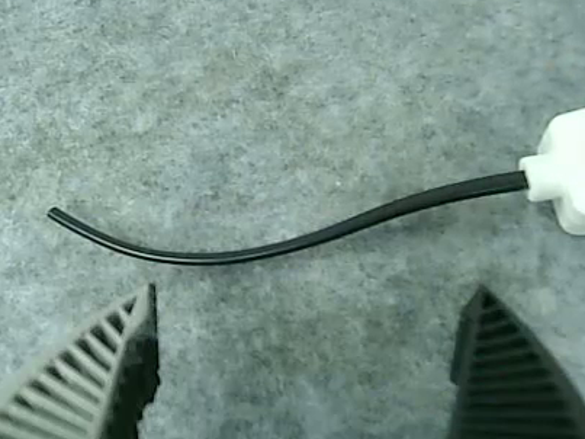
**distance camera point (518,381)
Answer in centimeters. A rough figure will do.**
Around 9 cm

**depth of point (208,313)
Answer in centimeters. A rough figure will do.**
Around 17 cm

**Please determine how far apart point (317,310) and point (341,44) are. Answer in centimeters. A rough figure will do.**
Around 9 cm

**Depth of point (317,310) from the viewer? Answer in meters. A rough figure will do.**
Around 0.17 m

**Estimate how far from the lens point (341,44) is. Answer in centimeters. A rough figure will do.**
Around 20 cm

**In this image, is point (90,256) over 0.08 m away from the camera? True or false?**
True

